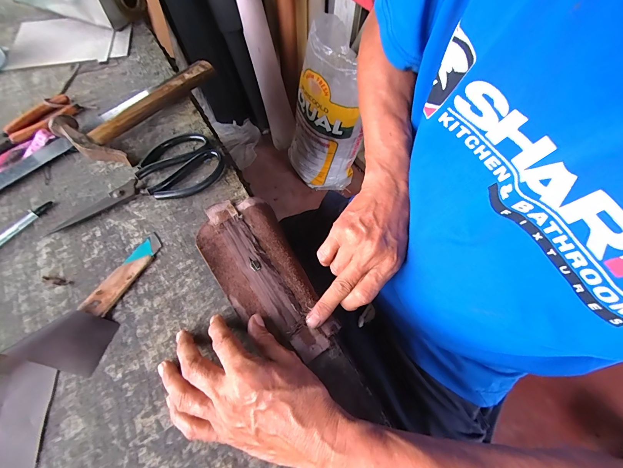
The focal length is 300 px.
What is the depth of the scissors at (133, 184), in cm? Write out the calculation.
Edges: (54, 229), (224, 171)
Real size across the view ≈ 22.9 cm
Apparent size = √((224 − 54)² + (229 − 171)²) = 180 px
Distance = focal length × real size ÷ apparent size = 300 × 22.9 ÷ 180 = 38.2 cm
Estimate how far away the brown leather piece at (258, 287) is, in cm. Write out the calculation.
Edges: (219, 203), (311, 360)
Real size across the view ≈ 20.1 cm
Apparent size = √((311 − 219)² + (360 − 203)²) = 182 px
Distance = focal length × real size ÷ apparent size = 300 × 20.1 ÷ 182 = 33.1 cm
